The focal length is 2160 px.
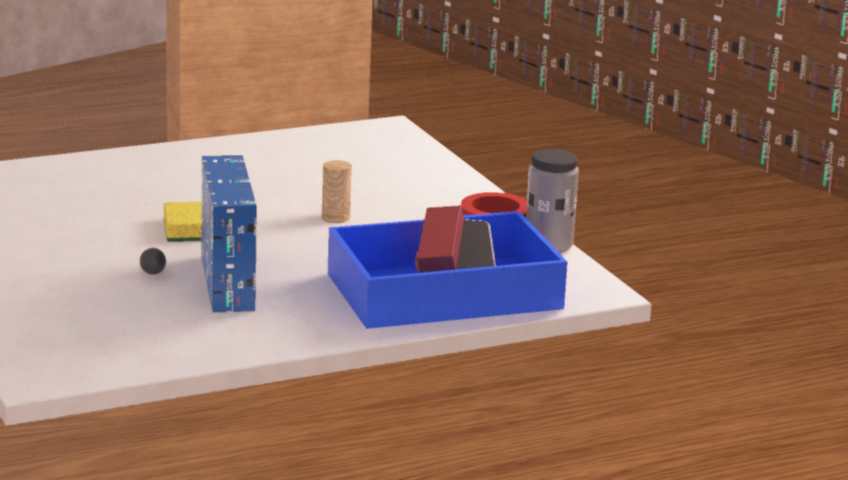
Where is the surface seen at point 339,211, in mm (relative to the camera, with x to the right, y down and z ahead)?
(-133, -45, 3393)

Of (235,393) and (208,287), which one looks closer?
(208,287)

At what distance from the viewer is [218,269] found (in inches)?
119.82

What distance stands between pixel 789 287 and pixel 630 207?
2.118 feet

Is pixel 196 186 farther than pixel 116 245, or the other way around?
pixel 196 186

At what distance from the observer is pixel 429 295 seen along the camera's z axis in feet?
10.01

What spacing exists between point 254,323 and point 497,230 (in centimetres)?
43.8

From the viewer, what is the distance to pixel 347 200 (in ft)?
11.13

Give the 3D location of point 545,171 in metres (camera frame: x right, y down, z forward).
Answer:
(0.184, -0.104, 3.273)

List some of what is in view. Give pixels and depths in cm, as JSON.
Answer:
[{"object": "ball", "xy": [152, 261], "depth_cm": 316.0}, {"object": "cylinder", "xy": [336, 191], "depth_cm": 337.9}]

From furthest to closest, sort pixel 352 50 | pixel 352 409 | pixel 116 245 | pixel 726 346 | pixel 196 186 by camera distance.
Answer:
1. pixel 352 50
2. pixel 726 346
3. pixel 352 409
4. pixel 196 186
5. pixel 116 245

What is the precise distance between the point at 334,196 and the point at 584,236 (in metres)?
2.60

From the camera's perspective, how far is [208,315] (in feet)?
10.04

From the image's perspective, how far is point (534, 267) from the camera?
308.8cm

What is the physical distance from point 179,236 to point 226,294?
0.27 m

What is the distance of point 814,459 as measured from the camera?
4762mm

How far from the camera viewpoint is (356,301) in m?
3.08

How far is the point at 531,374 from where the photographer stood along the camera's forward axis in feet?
16.73
